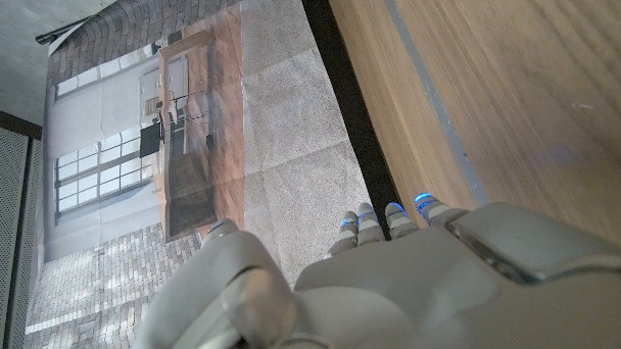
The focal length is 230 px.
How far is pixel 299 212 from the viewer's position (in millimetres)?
444

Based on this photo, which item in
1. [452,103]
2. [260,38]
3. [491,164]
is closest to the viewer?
[491,164]

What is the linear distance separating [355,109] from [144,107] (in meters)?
0.547

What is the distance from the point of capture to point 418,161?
316 millimetres

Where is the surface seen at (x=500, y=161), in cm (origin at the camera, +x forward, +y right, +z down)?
(16.7, 13.8, -0.8)

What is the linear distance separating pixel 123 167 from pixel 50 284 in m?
0.282

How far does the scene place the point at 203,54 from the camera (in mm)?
614

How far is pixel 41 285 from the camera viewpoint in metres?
0.501

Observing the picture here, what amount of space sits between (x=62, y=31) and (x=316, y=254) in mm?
1081

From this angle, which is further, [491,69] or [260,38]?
[260,38]

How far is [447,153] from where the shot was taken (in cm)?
23.5

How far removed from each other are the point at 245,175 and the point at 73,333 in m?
0.472

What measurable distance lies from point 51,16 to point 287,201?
1116 millimetres

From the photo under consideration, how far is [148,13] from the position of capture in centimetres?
71.7

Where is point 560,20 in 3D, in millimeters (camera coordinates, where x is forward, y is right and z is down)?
(110, 115, -65)

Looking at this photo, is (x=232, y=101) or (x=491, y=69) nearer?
(x=491, y=69)

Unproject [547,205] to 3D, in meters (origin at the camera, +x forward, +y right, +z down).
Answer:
(0.138, 0.143, 0.018)

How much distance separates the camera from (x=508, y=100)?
148 mm

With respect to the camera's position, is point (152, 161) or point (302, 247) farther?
point (152, 161)

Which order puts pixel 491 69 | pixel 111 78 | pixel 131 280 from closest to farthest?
1. pixel 491 69
2. pixel 131 280
3. pixel 111 78

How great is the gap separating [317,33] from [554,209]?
0.596 m

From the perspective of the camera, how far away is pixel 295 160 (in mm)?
478

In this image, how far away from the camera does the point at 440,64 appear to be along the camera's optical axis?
0.687 ft
